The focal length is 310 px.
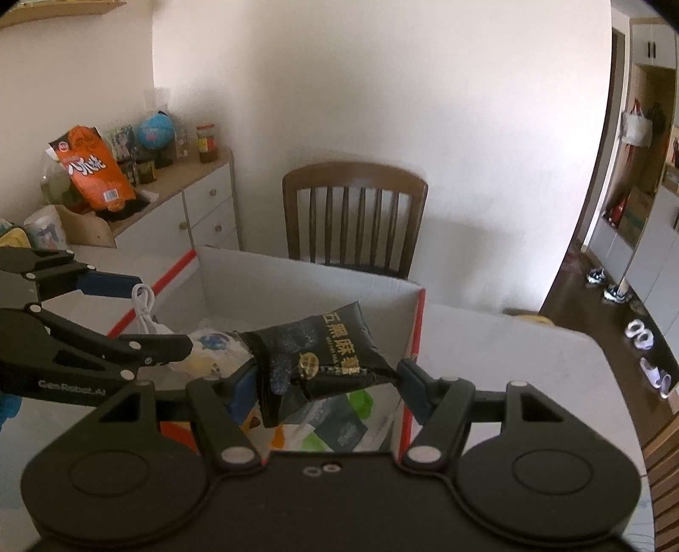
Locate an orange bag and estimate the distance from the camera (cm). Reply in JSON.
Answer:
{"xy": [93, 170], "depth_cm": 51.1}

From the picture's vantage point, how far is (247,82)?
86.9 centimetres

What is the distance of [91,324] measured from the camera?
39.5cm

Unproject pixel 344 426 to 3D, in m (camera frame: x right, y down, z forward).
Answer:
(0.011, 0.118, 0.255)

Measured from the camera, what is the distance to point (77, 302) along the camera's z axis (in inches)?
17.04

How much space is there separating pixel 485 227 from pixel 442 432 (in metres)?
1.109

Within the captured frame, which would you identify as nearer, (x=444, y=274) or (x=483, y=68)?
(x=483, y=68)

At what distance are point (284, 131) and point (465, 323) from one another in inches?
34.02

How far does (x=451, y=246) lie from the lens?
108.7 cm

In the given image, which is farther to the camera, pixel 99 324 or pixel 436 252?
pixel 436 252

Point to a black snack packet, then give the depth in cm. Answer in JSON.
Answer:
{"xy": [331, 344], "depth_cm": 13.5}

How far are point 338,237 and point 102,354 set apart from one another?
998 millimetres

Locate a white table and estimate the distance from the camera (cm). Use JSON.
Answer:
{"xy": [509, 361], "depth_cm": 37.1}

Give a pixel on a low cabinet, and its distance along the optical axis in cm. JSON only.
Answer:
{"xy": [199, 212], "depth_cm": 91.6}

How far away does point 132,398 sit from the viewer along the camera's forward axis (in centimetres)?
7.3

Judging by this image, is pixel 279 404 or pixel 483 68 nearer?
pixel 279 404

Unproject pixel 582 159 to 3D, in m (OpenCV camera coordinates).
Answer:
(0.852, -0.448, 0.753)

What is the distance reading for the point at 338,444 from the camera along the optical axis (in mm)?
242

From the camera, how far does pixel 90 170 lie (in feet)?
1.674

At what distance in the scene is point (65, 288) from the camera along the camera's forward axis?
0.522 ft

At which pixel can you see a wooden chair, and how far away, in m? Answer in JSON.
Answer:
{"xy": [354, 216], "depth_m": 1.048}

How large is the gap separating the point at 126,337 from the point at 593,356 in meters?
0.580

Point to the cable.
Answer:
[146, 310]
